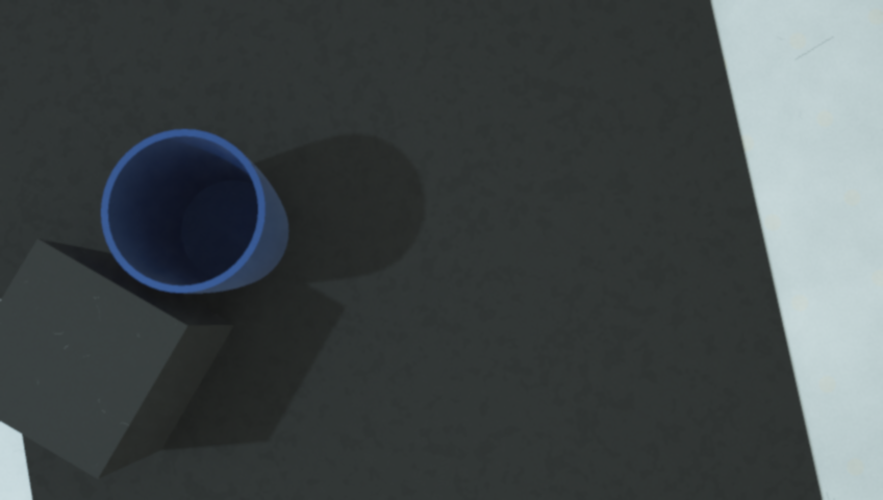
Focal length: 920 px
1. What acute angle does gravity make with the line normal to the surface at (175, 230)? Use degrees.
84
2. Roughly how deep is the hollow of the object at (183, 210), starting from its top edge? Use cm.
6.8
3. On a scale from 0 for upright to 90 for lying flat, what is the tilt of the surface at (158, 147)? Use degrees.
1
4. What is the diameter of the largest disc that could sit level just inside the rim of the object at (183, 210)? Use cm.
4.9
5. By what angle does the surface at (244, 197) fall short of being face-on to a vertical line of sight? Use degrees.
0
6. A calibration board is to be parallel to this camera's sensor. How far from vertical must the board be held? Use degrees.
86
